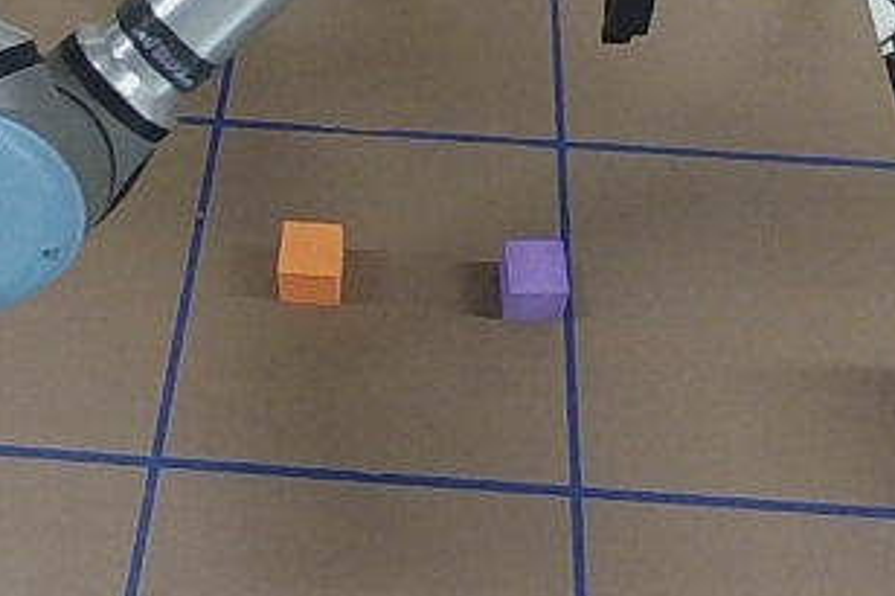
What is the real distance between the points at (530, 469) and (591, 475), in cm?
5.7
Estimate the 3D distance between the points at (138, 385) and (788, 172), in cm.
74.9
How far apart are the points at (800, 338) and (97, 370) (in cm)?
71.2
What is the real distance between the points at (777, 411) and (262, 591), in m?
0.521
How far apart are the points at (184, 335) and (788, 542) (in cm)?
60.5
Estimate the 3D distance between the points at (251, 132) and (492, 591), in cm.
55.9
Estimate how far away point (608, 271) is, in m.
1.137
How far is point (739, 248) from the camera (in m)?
1.156
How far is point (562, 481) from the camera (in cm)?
100.8
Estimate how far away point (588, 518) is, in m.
0.985
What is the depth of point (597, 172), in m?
1.215
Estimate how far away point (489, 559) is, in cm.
96.7
